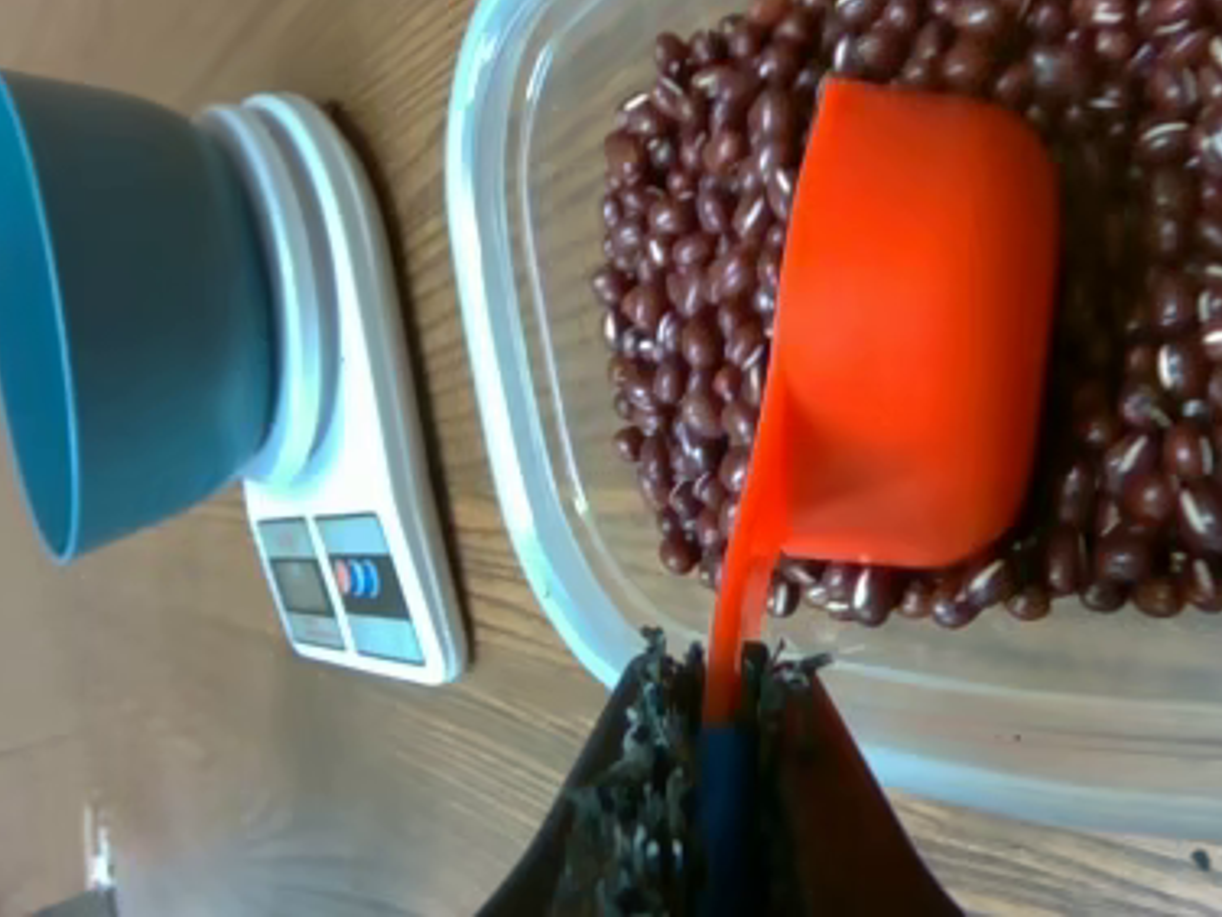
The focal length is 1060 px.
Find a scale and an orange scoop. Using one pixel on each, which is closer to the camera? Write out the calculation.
Scale: at (346, 521), depth ≈ 37.2 cm
Orange scoop: at (901, 401), depth ≈ 10.9 cm
Comparison: 10.9 < 37.2
Closer: orange scoop
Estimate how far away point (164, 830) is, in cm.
77.7
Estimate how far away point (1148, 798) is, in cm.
9.3
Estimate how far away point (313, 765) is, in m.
0.499
